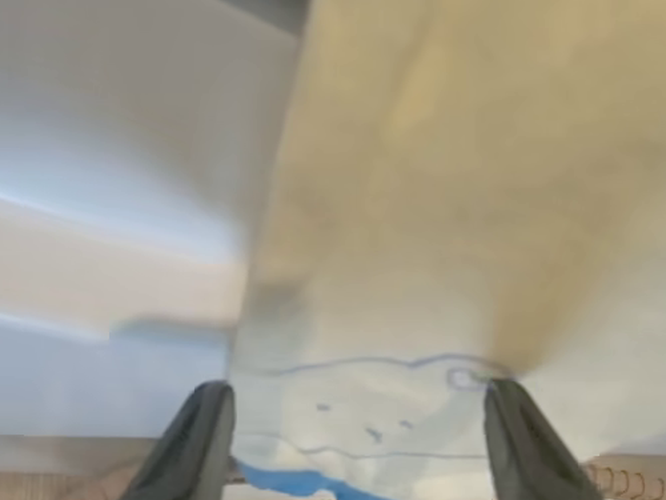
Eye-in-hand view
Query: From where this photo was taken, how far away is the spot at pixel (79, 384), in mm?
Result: 160
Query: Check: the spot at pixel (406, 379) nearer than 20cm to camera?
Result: yes
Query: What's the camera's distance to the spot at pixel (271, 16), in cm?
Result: 8
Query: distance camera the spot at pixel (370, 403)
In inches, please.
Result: 5
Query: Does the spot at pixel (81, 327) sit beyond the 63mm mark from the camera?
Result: yes
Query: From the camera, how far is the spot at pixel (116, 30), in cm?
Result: 8
